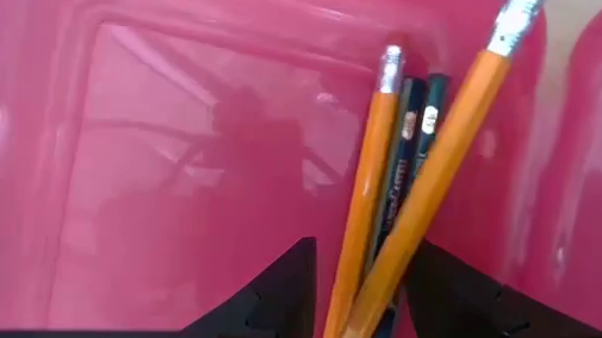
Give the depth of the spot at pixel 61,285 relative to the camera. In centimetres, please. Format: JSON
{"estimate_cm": 12.1}
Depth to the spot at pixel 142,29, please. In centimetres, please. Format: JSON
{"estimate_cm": 11.9}
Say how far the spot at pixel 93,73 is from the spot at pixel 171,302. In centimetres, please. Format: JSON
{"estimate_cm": 7.3}
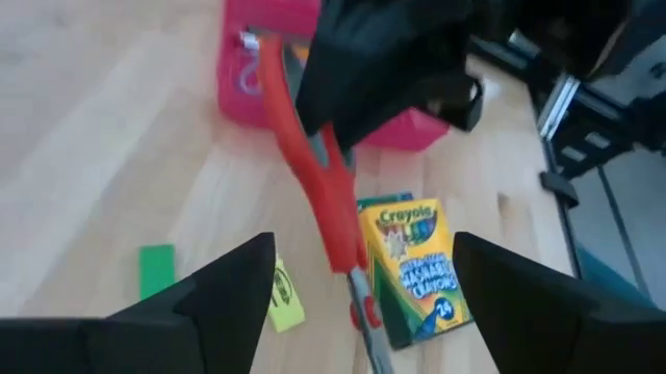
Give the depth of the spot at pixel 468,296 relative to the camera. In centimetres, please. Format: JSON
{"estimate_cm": 9.7}
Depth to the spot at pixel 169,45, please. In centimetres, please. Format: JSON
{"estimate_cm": 29.2}
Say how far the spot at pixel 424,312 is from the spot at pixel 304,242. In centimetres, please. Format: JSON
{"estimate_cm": 9.6}
